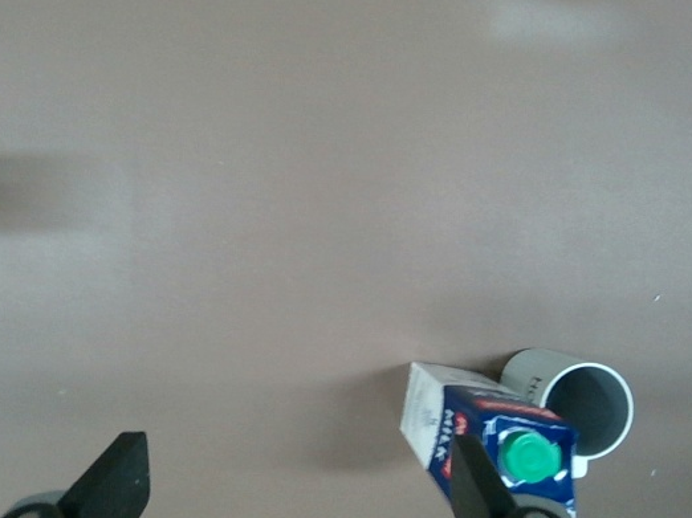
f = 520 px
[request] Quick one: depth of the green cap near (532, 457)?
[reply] Depth: 321 millimetres.
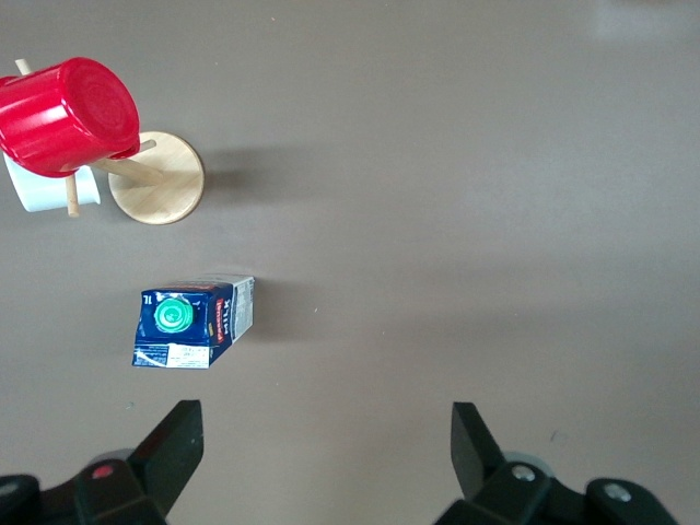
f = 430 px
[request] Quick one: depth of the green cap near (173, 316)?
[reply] Depth: 398 millimetres.
